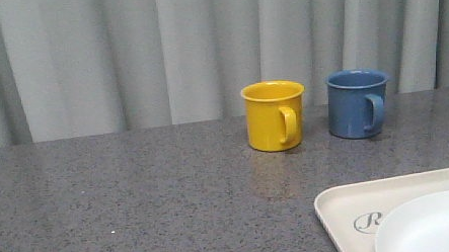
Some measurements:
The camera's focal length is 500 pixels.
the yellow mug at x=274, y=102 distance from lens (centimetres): 57.1
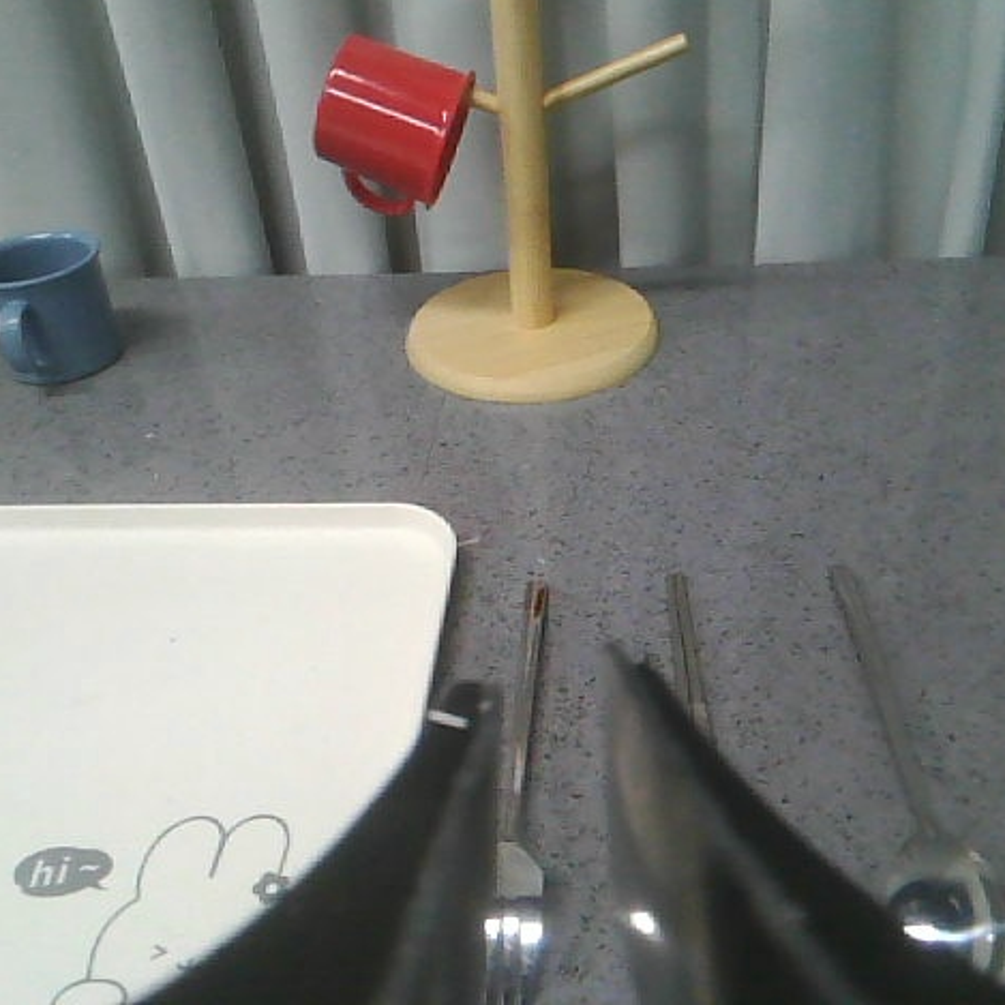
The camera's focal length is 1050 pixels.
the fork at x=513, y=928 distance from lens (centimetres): 32.2
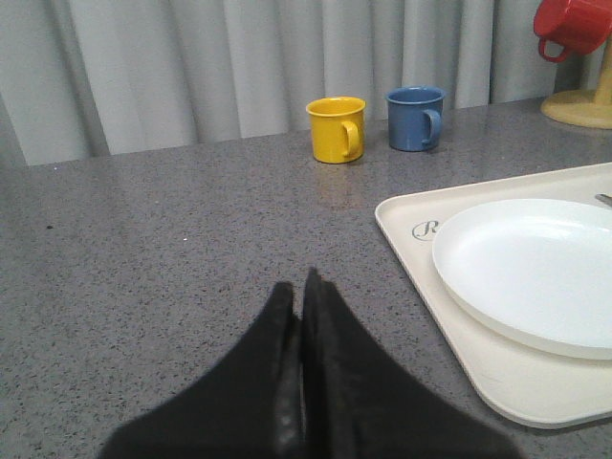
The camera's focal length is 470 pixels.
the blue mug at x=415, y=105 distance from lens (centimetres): 58.5
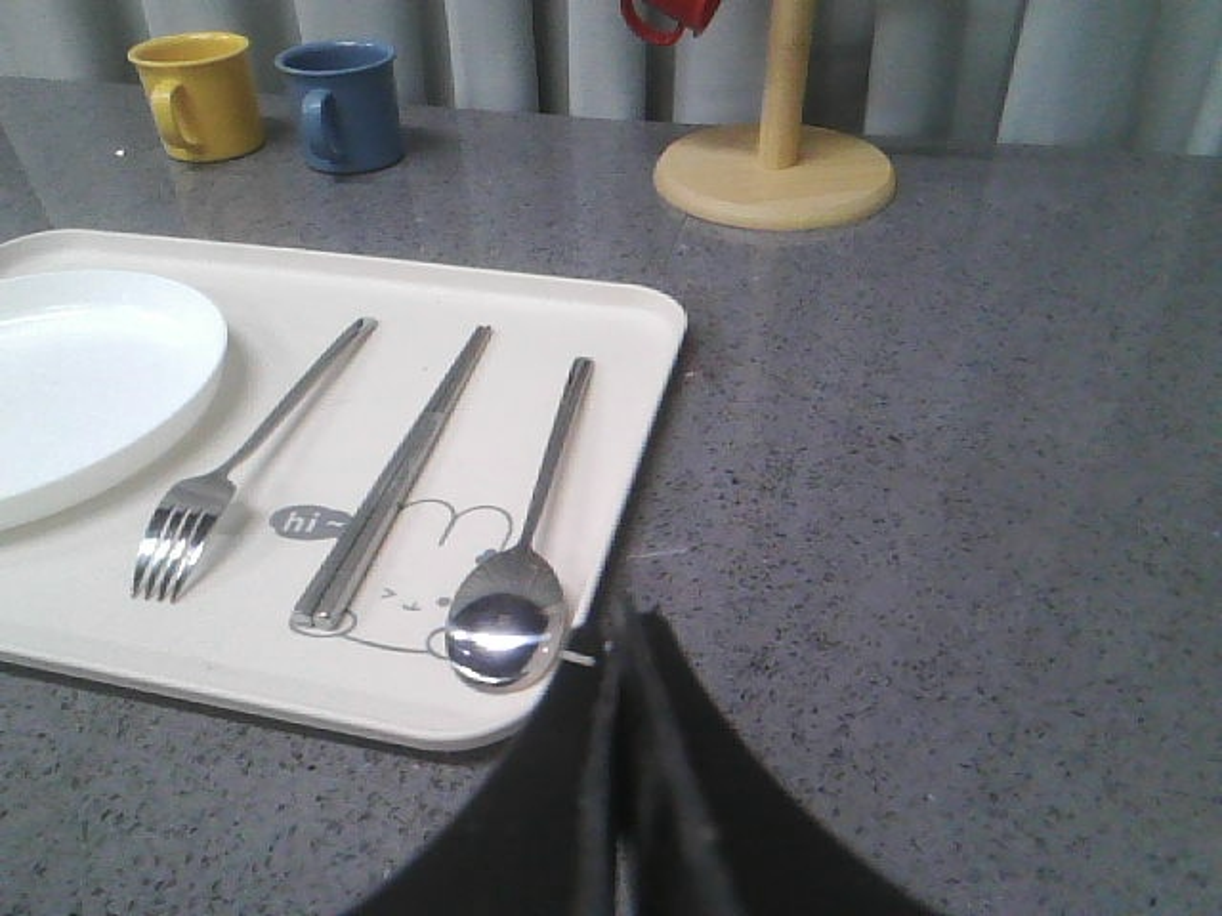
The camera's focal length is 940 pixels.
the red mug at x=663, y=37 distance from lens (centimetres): 56.4
